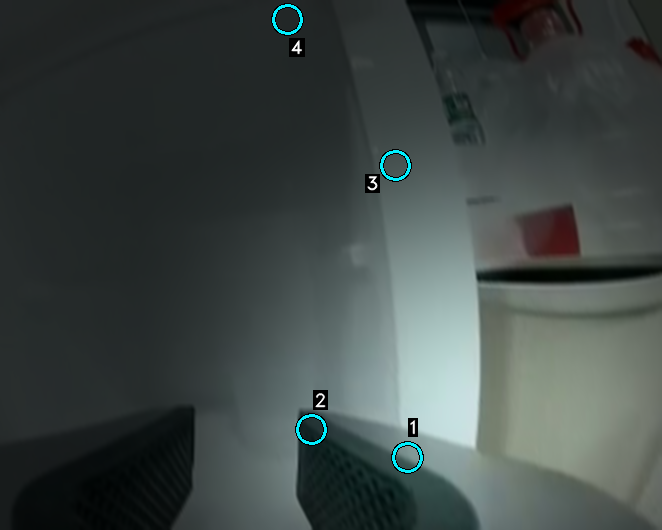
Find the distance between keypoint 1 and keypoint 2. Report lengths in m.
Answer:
0.033
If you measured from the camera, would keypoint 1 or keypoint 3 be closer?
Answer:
keypoint 1
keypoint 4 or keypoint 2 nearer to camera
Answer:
keypoint 2
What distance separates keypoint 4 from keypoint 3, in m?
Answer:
0.099
